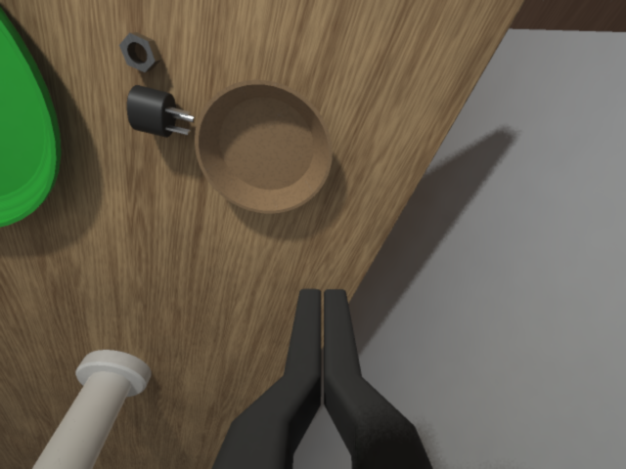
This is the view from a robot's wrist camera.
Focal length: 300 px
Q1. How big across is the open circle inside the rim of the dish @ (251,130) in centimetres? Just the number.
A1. 9.6

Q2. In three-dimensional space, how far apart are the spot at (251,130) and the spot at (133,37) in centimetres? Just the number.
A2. 8.9

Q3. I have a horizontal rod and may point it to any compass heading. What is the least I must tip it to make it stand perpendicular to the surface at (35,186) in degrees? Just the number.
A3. 59

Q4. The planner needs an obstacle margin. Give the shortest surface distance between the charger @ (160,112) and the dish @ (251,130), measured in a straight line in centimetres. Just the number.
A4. 0.5

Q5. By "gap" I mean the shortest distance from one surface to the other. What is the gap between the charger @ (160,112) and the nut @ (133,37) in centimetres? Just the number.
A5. 0.9

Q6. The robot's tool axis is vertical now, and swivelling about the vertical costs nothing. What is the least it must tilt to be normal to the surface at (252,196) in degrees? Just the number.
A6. 56

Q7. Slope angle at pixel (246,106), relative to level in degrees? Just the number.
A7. 1

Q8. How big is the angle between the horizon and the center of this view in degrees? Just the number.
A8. 55

